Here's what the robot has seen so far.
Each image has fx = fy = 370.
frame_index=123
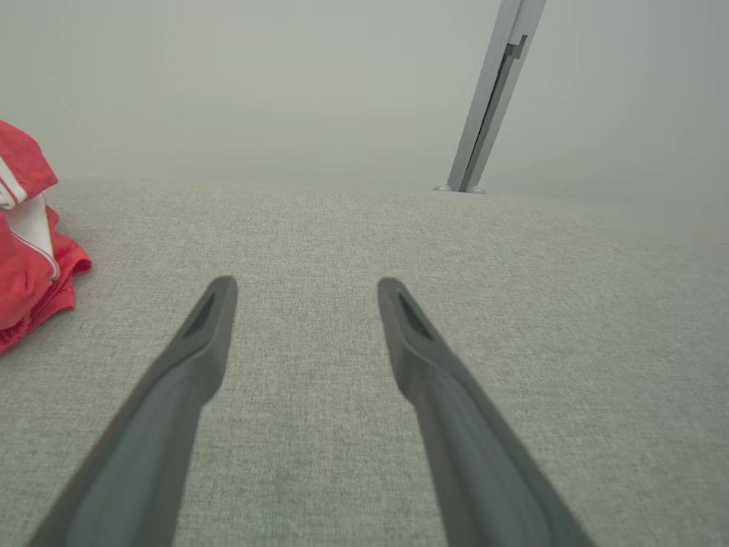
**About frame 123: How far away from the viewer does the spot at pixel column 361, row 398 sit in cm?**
19.6

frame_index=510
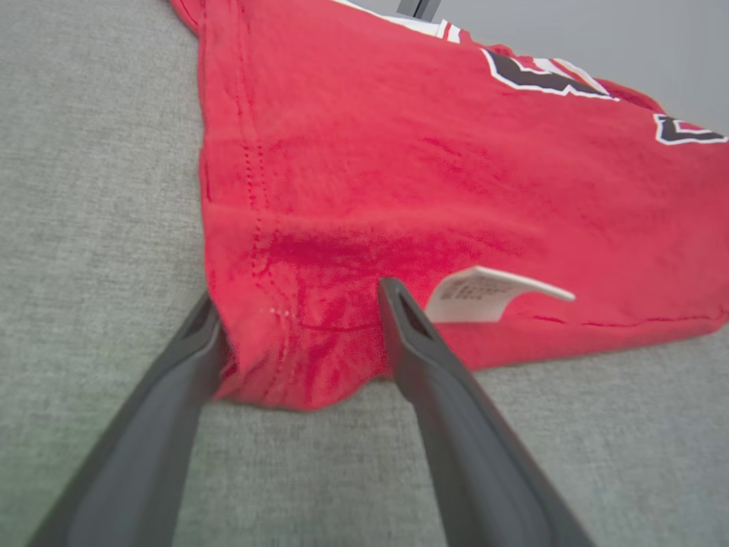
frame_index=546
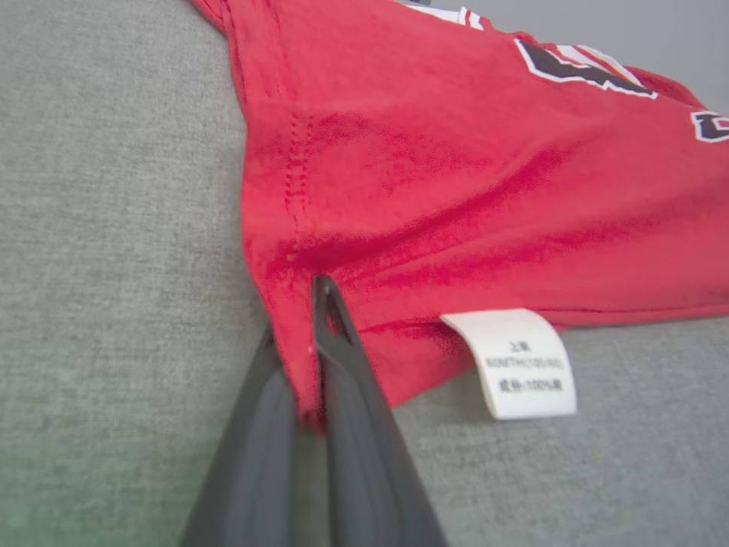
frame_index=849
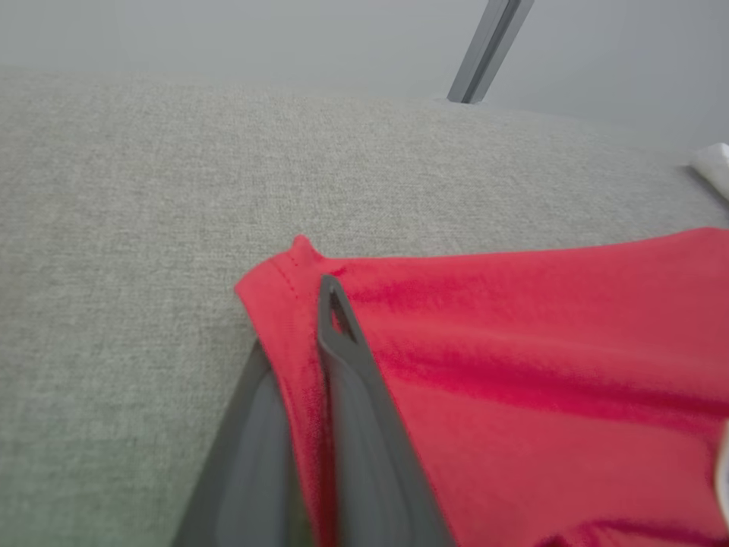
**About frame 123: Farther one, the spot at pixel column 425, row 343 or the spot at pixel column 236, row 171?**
spot at pixel column 236, row 171

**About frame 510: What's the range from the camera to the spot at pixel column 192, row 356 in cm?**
7.3

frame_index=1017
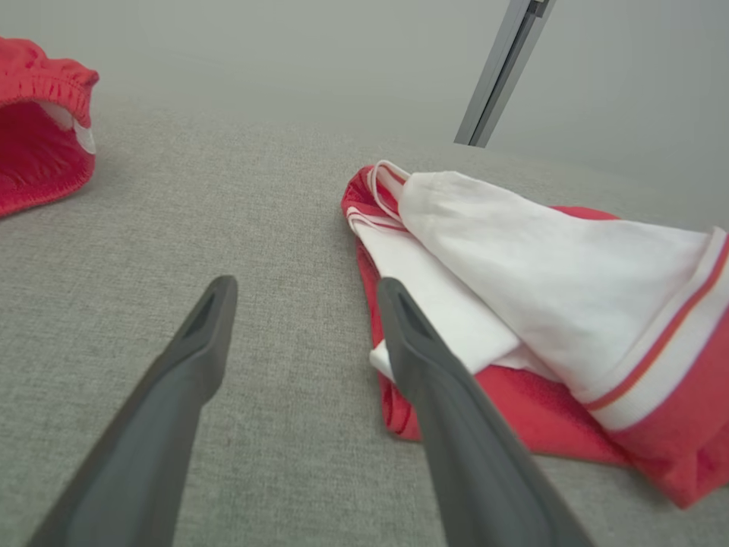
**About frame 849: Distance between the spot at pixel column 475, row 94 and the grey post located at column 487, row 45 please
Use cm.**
6.8

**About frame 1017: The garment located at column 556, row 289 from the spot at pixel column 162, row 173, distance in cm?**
23.4

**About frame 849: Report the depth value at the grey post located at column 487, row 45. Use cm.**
51.2

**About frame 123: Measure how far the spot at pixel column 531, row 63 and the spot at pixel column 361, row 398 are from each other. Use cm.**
64.7

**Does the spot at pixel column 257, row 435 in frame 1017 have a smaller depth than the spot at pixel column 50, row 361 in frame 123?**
yes

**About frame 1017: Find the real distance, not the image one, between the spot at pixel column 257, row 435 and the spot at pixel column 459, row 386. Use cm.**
9.1

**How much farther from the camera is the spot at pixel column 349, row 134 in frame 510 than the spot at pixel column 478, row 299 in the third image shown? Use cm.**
2.6

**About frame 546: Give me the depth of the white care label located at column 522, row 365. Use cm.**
9.3

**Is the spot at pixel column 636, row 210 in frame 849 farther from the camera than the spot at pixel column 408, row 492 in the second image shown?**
yes

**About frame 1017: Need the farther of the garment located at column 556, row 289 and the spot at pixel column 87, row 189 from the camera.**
spot at pixel column 87, row 189

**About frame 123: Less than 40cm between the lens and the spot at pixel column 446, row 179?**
no

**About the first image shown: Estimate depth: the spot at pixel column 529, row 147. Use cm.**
71.2

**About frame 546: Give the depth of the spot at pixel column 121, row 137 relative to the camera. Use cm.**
10.6

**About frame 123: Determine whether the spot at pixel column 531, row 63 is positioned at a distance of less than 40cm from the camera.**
no

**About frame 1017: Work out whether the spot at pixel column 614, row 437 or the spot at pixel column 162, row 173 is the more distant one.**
spot at pixel column 162, row 173

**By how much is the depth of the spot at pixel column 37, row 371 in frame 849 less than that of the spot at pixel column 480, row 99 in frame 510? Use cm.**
9.9

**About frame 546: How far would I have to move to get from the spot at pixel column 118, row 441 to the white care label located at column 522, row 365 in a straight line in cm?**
9.0

